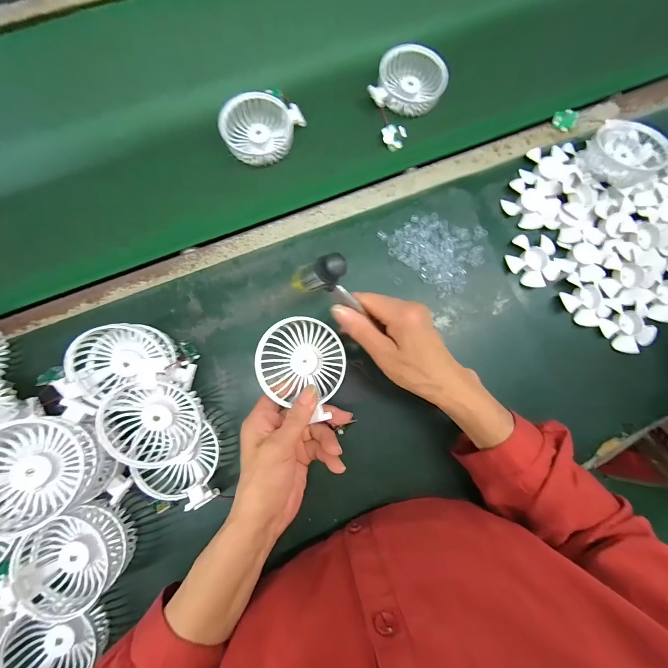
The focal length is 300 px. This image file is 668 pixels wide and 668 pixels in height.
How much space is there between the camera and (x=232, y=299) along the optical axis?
1.229ft

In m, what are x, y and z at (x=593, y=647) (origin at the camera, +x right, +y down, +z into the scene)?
(0.152, 0.183, 0.176)

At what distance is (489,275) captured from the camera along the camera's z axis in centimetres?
39.9

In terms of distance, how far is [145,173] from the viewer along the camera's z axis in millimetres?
449

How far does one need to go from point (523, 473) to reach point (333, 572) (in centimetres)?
19.0

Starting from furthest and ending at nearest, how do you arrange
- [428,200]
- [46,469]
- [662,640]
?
[428,200] → [46,469] → [662,640]

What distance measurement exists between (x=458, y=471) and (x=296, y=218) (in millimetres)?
372

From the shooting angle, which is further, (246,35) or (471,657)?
(246,35)

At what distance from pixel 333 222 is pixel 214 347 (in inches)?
8.60

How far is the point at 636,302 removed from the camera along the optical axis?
1.287 ft

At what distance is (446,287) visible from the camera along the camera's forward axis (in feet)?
1.273

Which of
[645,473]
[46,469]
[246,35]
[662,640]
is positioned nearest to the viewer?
[662,640]

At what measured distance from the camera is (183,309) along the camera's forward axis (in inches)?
14.51

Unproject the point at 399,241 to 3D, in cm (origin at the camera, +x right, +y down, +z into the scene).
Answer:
(8.5, -12.0, 39.4)

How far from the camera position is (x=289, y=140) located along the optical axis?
401 mm

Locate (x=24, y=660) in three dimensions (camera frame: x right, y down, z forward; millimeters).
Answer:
(-307, 324, 299)

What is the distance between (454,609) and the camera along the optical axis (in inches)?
8.25

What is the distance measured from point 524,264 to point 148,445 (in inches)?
19.56

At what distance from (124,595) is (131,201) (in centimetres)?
49.5

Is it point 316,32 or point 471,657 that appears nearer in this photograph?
point 471,657

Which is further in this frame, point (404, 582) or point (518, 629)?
point (404, 582)

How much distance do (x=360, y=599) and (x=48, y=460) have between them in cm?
29.1

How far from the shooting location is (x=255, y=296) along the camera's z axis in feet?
1.236
